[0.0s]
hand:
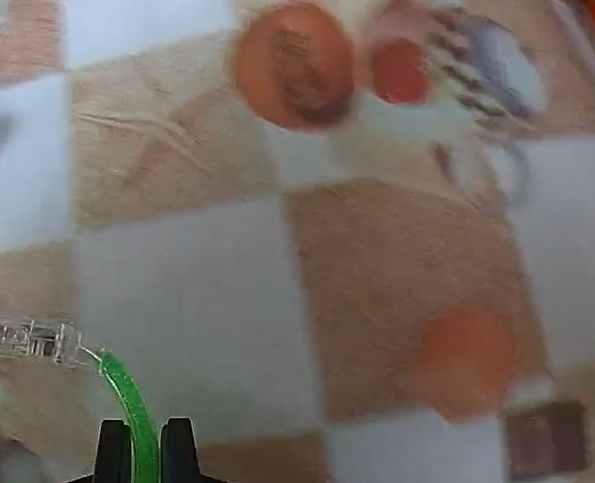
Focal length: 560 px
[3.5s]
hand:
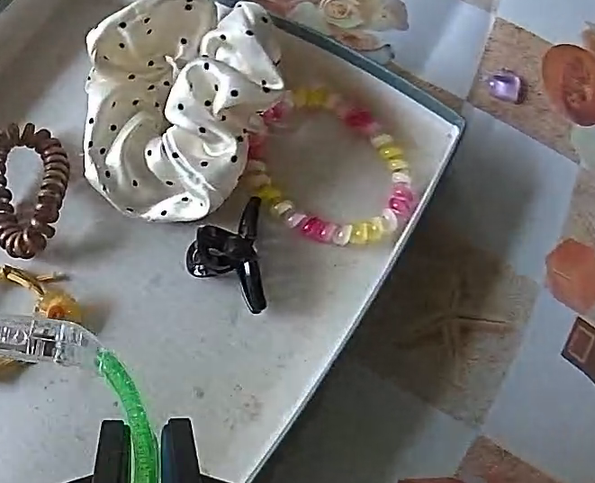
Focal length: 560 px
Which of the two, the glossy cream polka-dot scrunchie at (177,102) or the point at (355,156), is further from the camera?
Farther: the point at (355,156)
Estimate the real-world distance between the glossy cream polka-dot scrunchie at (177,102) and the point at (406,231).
0.093m or so.
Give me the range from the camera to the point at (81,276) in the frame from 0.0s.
Its depth is about 0.153m.
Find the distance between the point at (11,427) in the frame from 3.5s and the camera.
0.189m, roughly.
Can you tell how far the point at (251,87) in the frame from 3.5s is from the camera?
About 0.189m from the camera.
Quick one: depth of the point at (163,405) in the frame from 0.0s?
Close to 0.140m.
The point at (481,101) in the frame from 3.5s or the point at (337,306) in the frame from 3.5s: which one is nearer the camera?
It looks like the point at (337,306) in the frame from 3.5s is nearer.
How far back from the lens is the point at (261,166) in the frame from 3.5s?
It's about 0.223m away.
